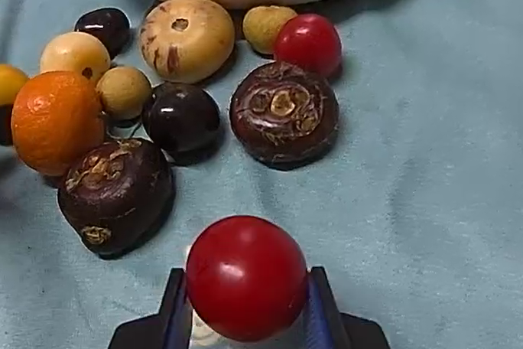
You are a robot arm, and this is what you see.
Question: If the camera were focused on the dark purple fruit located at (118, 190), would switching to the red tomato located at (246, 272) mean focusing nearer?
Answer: yes

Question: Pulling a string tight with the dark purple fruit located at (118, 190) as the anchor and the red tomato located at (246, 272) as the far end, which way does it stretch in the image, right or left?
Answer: right

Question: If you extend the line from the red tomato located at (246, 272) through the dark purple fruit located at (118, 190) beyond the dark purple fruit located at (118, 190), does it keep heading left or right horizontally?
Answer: left

